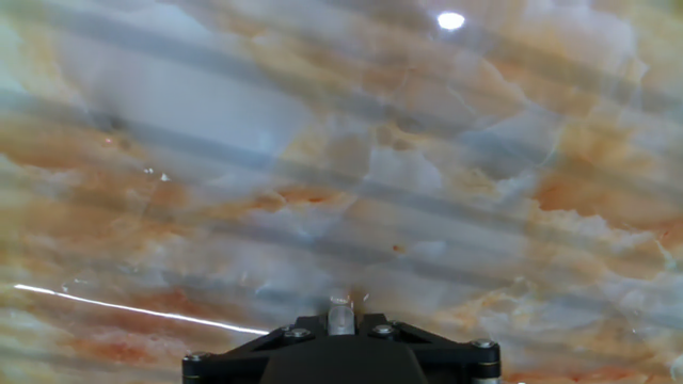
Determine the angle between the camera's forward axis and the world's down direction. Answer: Roughly 32 degrees.
